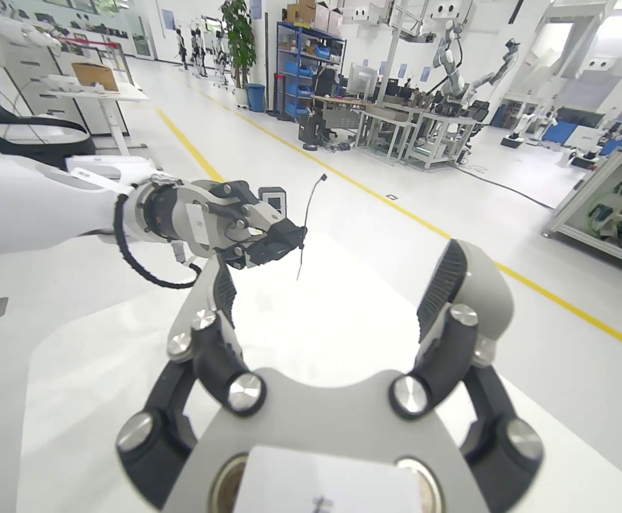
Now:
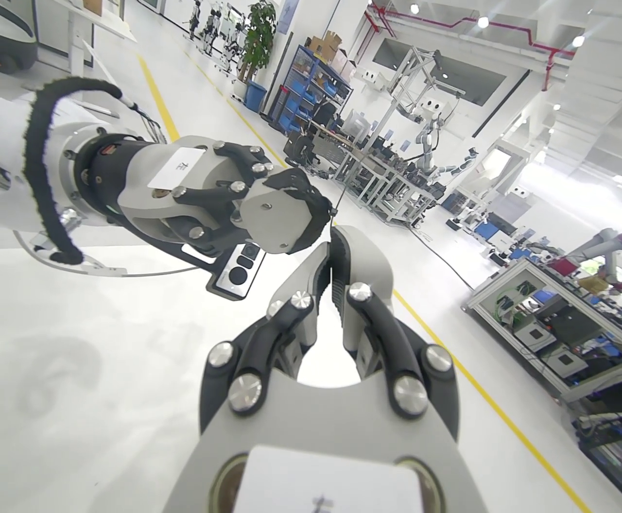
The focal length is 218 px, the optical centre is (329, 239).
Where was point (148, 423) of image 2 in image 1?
hidden
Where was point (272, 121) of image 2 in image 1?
[280, 113]
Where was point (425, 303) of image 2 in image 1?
[494, 241]
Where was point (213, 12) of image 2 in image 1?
[193, 33]
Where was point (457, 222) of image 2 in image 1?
[515, 138]
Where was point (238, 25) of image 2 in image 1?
[217, 33]
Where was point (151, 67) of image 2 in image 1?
[168, 112]
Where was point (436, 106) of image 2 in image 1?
[450, 8]
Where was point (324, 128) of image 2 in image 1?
[329, 98]
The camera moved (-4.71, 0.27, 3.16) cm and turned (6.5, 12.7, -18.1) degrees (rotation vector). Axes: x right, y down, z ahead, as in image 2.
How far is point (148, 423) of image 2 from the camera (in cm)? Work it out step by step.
Same point in image 1: hidden, so can't triangulate
Estimated depth: about 24.4 cm
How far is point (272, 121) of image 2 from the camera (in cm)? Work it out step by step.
Same point in image 1: (280, 113)
Lens distortion: small
Corrected for the turn = (280, 113) rotated by (-6.5, -12.7, 18.1) degrees = (270, 122)
Parallax in x = 270 - 272 = -2 px, too small to triangulate
Estimated depth: about 496.8 cm
